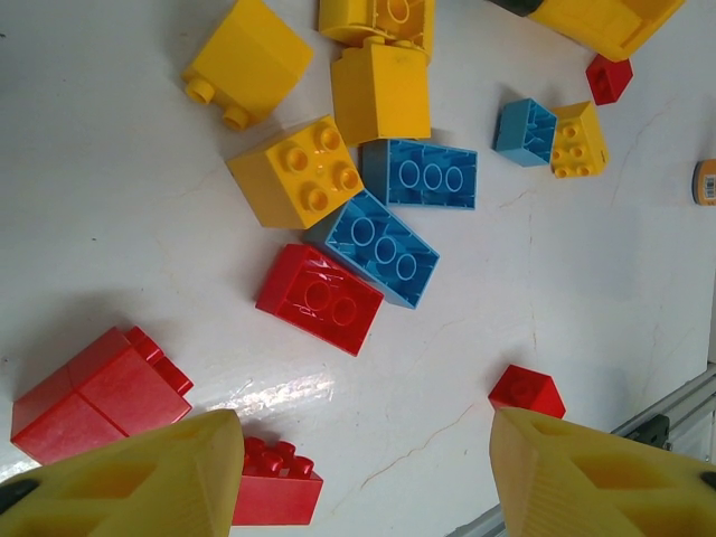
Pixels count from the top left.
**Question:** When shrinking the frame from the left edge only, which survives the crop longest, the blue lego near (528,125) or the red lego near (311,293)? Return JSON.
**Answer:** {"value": "the blue lego"}

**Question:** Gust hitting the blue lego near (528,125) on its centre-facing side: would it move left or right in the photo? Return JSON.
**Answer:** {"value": "right"}

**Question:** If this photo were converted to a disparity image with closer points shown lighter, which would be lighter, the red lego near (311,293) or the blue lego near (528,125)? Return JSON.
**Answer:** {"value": "the red lego"}

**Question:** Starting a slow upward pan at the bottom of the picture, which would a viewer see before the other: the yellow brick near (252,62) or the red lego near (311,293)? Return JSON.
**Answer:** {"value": "the red lego"}

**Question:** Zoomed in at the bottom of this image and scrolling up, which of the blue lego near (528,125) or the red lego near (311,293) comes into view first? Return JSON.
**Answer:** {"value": "the red lego"}

